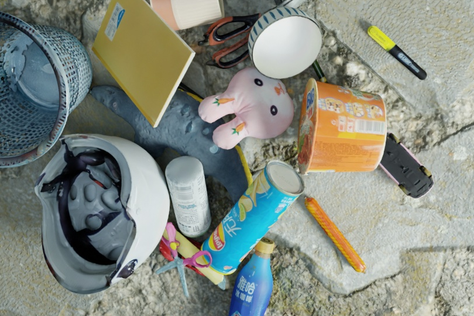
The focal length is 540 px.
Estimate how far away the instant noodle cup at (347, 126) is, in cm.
83.1
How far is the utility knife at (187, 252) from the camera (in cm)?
90.2
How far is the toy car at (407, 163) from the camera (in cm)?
87.6
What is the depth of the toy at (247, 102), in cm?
85.5
